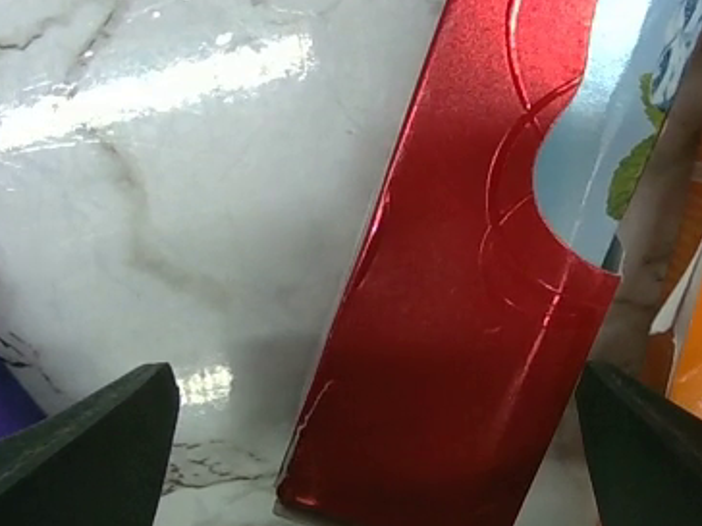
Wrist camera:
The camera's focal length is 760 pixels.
Is the spot at (224, 180) out past 300 mm from the camera?

No

From where the camera stands, is the spot at (182, 45) or the spot at (625, 195) closer?

spot at (625, 195)

distance from camera to the spot at (242, 299)? [millimeters] Roughly is fine.

172

Where along the depth axis is the spot at (122, 16), counting from the camera? [millimeters] Roughly is fine.

165

Next: the spot at (132, 12) or the spot at (602, 174), which is closer to the camera?

spot at (602, 174)

